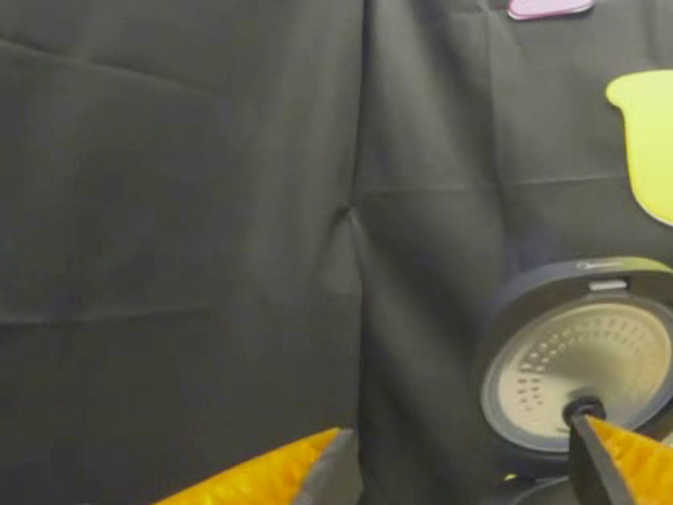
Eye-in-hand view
Camera distance of the point at x=532, y=5 in inches? Round it.
35 inches

Is the point at x=151, y=333 nearer the camera than the point at x=407, y=174, or is it the reverse?
the point at x=151, y=333

Give an estimate of the distance between the point at x=527, y=69 and the point at x=124, y=315. In inches, please. Round it.
34 inches

Okay, the point at x=166, y=336 versus the point at x=527, y=69: which one's closer to the camera?
the point at x=166, y=336

